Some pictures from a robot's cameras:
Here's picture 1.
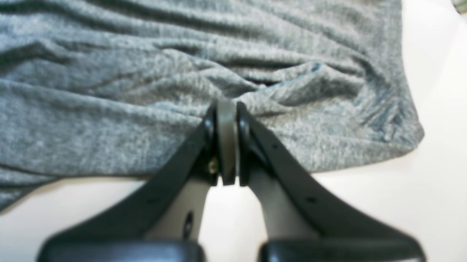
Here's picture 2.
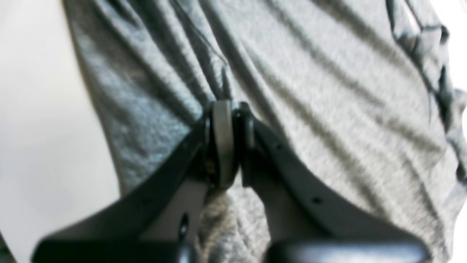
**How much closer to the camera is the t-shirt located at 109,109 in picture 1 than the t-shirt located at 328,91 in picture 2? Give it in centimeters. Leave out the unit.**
3.7

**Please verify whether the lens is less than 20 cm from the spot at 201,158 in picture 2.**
yes

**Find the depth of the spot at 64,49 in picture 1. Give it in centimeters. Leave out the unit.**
14.2

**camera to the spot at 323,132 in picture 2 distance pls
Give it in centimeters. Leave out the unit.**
17.4

